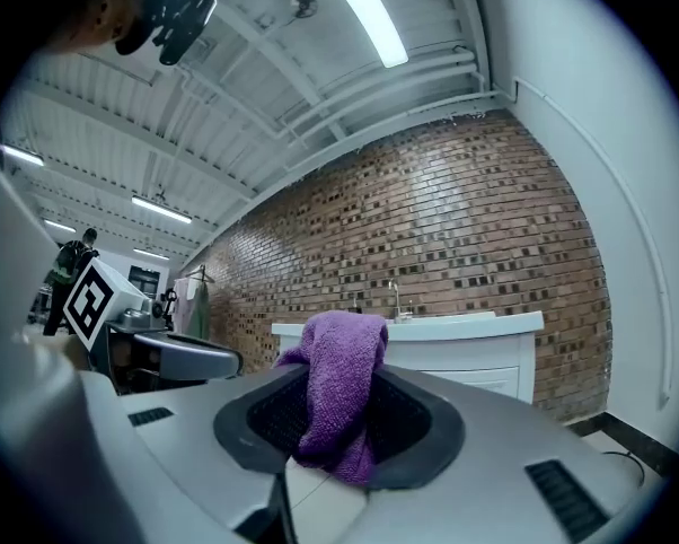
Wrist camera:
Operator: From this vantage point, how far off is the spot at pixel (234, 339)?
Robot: 1.83 metres.
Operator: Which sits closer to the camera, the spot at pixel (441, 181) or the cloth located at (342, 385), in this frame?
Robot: The cloth located at (342, 385).
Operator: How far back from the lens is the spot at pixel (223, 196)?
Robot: 2.58 metres.
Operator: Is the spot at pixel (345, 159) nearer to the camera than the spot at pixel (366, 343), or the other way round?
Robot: The spot at pixel (366, 343).
